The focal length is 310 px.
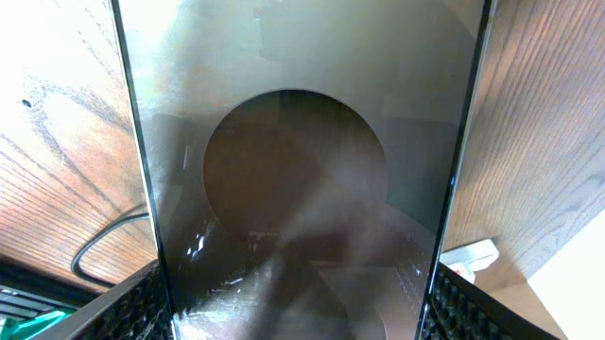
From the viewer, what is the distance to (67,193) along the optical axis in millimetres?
236

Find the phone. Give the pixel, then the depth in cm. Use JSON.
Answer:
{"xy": [302, 141], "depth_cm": 7.6}

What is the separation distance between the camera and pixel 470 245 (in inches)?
19.88

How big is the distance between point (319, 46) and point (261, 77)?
15mm

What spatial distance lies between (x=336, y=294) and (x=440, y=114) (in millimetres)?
56

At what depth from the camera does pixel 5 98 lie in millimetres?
170

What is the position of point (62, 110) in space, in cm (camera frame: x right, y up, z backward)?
(-14.6, 3.6, -18.3)

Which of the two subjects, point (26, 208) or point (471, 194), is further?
point (471, 194)

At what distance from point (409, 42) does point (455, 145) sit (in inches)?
1.06

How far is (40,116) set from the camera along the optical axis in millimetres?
183

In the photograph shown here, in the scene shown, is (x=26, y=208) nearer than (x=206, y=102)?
No

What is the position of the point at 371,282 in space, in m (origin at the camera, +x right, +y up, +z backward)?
(0.019, -0.032, -0.086)

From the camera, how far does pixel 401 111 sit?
73 millimetres

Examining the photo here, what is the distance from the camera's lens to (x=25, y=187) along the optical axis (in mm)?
222

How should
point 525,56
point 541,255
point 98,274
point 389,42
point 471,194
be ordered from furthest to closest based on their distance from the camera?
point 541,255
point 471,194
point 98,274
point 525,56
point 389,42

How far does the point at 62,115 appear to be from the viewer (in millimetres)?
185

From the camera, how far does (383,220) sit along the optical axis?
8.1cm

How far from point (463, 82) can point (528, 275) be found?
37.47 inches
